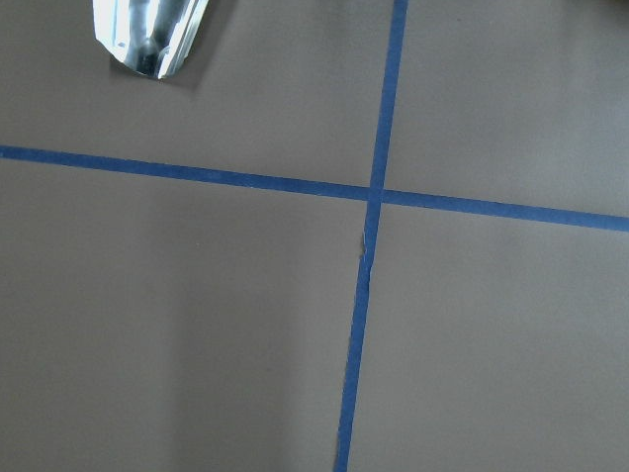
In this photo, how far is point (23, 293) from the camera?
353 mm

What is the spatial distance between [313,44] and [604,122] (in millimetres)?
217

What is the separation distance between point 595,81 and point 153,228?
1.111 feet

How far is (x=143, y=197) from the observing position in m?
0.345

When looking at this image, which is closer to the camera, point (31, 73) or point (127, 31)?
point (127, 31)

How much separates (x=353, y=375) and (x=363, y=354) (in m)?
0.017

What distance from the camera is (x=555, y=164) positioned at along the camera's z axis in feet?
1.072

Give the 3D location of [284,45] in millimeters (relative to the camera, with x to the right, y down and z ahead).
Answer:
(-22, -140, 336)

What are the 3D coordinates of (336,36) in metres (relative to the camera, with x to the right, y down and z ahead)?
(0.016, -0.146, 0.333)

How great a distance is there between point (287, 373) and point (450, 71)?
251mm

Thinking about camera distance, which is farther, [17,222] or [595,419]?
[17,222]

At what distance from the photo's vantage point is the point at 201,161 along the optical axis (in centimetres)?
34.2

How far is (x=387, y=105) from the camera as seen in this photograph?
33.2 cm

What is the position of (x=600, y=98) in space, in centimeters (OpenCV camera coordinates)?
(20.4, -9.8, 32.4)

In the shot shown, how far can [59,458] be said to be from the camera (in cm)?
35.4

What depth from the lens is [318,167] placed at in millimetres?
337

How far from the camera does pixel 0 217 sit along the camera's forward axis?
0.353 meters

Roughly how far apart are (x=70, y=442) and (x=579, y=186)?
0.426m

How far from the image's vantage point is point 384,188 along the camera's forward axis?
334 mm

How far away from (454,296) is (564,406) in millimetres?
112
